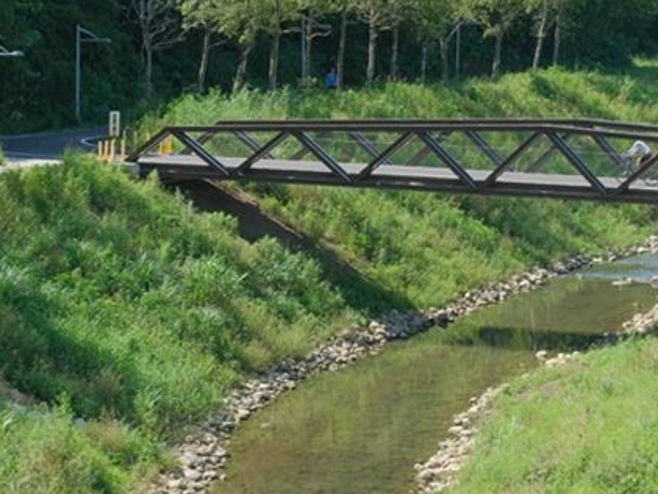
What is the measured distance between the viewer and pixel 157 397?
2651cm

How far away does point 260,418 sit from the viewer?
2769cm

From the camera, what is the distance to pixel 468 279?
40.1 metres

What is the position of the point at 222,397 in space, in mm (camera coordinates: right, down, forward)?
(-2106, 3011, 28240)

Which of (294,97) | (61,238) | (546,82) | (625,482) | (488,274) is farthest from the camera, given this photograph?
(546,82)

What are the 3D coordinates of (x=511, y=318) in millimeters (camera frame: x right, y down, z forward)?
(4852, 1892, 36959)

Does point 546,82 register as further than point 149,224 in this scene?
Yes

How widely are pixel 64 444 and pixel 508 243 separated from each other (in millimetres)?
23563

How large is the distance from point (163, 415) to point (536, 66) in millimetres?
50484

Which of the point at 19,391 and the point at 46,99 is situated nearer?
the point at 19,391

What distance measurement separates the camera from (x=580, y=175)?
3321 cm

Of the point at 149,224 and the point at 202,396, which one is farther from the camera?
the point at 149,224

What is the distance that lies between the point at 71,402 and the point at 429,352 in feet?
34.0

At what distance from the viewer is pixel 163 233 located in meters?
34.8

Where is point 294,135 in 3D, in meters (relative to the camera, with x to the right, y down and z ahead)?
(-0.85, -2.82, 35.62)

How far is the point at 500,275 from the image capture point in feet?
136

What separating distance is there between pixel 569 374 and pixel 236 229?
462 inches

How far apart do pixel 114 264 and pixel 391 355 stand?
667 cm

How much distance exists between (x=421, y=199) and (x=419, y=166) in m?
9.51

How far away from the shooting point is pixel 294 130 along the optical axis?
3528cm

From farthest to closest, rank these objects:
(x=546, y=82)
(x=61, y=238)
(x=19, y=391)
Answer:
(x=546, y=82) > (x=61, y=238) > (x=19, y=391)

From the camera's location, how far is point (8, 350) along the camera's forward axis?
26.5 meters

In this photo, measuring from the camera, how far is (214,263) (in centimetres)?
3366
